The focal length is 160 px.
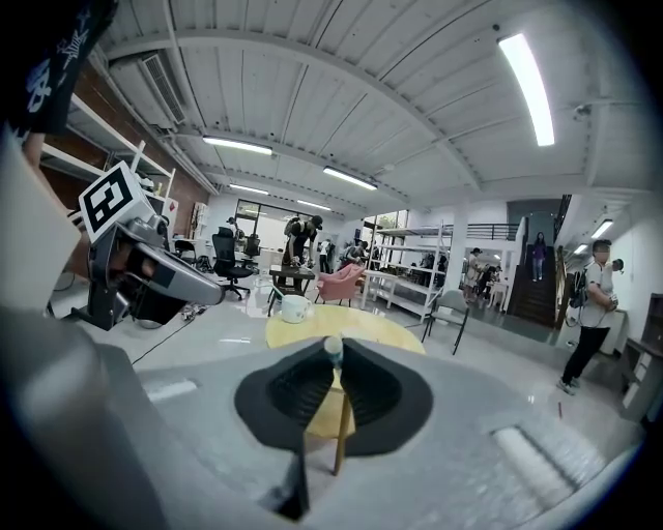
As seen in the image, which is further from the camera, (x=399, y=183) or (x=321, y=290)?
(x=399, y=183)

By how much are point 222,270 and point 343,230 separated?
4.033 m

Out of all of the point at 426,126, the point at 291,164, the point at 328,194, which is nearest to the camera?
the point at 426,126

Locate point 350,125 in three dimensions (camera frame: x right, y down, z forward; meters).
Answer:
(0.252, -2.011, 1.882)

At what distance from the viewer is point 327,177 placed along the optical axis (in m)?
3.735

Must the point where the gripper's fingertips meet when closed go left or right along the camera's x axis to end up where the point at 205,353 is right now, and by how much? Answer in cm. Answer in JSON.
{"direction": "left", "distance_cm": 111.3}

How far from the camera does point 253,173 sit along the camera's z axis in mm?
3912

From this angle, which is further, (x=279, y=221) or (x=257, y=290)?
(x=279, y=221)

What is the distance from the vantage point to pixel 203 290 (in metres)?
0.134

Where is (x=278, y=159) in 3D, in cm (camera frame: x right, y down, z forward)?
(-127.5, -233.8, 312.3)

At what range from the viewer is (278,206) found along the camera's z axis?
508.3 centimetres

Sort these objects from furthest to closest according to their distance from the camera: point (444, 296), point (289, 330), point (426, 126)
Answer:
1. point (444, 296)
2. point (426, 126)
3. point (289, 330)

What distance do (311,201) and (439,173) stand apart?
384.6cm

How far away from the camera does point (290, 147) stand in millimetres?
2583

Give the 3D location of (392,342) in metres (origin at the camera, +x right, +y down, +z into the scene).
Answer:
(0.220, 0.304, 0.531)

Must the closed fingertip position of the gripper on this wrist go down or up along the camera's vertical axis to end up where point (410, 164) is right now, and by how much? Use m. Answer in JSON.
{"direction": "up", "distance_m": 1.891}

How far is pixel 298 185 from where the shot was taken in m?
4.508

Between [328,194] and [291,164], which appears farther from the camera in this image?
[328,194]

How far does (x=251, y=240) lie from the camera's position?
17.092 ft

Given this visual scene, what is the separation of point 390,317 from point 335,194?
3904 mm

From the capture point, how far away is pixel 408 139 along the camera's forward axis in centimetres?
188.0

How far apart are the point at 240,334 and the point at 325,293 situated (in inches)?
52.52

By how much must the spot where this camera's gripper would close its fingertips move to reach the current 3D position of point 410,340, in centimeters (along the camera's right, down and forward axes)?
(31.8, 26.5, 44.9)

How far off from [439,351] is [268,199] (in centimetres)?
594.4

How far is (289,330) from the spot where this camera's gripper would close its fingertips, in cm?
46.2

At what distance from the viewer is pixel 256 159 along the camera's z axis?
3152mm

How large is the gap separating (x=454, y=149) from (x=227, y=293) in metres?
4.365
